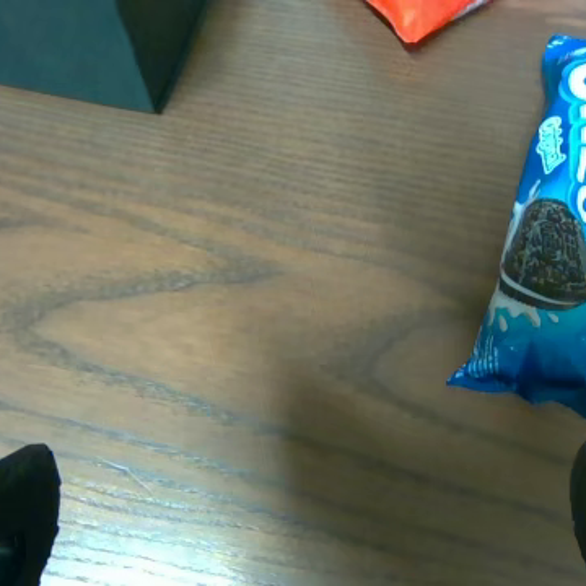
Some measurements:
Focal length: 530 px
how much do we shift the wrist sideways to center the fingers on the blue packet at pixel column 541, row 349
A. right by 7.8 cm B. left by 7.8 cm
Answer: A
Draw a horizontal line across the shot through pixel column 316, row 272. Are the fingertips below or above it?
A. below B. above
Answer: A
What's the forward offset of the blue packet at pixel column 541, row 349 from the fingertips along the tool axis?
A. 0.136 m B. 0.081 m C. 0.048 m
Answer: B
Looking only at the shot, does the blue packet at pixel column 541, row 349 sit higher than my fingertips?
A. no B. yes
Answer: B
